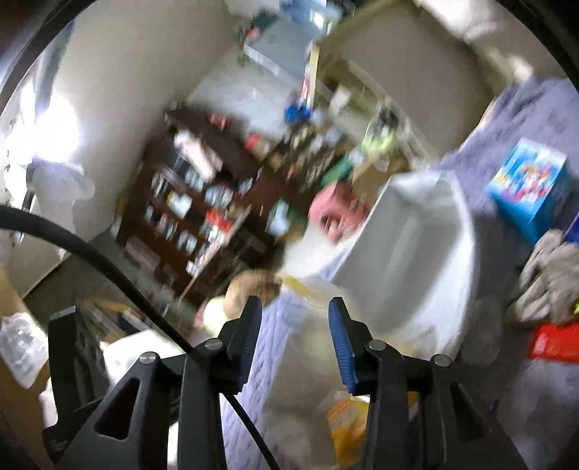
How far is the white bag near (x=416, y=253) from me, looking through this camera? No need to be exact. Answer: 30 cm
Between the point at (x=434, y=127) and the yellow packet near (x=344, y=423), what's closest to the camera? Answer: the yellow packet near (x=344, y=423)
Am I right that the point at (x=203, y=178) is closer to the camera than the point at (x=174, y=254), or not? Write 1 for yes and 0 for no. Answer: 1
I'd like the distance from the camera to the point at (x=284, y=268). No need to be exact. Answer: 200 cm
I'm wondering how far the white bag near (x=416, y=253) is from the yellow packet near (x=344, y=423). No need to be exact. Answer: 26 cm
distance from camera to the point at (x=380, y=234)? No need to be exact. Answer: 29 cm
